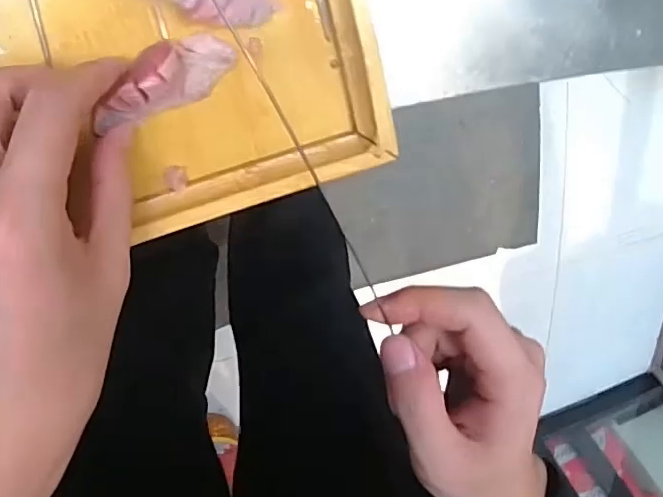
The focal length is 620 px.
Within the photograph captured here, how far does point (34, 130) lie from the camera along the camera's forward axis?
0.530 feet

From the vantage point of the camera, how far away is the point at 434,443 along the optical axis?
0.241 metres

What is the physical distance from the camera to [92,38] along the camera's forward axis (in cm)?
20.8

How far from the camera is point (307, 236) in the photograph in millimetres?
726

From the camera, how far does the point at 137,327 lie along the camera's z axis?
59.9cm

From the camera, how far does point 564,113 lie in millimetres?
1260

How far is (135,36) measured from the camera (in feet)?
0.698

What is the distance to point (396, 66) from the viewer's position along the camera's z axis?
0.868 feet

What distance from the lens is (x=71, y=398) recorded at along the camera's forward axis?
18.2 centimetres
